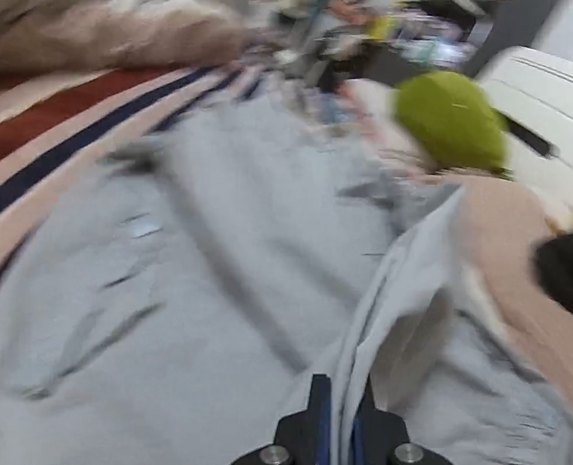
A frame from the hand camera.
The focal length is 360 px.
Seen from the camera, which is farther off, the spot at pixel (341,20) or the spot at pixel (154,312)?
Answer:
Farther: the spot at pixel (341,20)
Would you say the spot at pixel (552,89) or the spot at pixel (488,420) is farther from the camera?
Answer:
I'd go with the spot at pixel (552,89).
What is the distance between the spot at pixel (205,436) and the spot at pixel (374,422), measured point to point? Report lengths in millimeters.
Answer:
The distance is about 104 millimetres.
